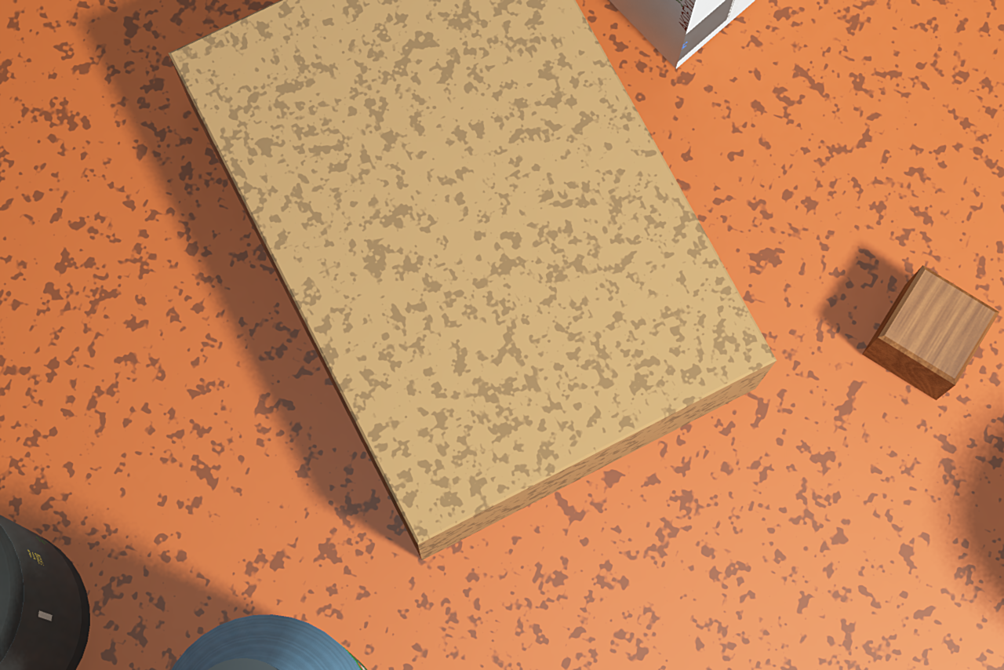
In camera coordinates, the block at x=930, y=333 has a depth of 64.1 centimetres.
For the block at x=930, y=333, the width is 3.1 centimetres.
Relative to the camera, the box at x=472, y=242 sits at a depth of 62.5 centimetres.
